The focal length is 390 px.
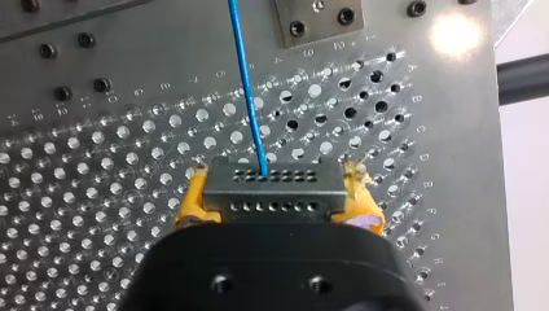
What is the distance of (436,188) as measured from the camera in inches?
10.66

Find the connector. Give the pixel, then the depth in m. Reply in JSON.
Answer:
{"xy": [272, 189], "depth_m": 0.118}

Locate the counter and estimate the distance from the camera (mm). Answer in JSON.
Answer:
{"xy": [97, 195], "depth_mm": 299}

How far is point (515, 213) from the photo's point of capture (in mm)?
297

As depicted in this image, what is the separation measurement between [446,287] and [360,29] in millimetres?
198

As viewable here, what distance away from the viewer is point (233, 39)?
0.254 m

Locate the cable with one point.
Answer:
(246, 78)

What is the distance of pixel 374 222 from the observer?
12.0 cm

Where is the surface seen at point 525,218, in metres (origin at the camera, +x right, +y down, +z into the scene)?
(0.192, 0.044, 0.296)

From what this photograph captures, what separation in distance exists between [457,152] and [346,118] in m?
0.078

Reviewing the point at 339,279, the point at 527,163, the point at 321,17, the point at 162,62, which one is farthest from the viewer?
the point at 527,163

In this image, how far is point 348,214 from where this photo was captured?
0.119 metres

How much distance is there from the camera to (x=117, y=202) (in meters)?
0.299

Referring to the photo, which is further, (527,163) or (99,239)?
(99,239)

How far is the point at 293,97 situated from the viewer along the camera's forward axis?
262mm

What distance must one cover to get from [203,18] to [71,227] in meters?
0.193

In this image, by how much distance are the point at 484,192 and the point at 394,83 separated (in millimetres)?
99

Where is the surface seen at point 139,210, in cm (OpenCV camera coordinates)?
(-10.3, 3.9, 29.9)

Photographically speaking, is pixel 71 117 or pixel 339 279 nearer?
pixel 339 279

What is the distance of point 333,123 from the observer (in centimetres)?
26.5
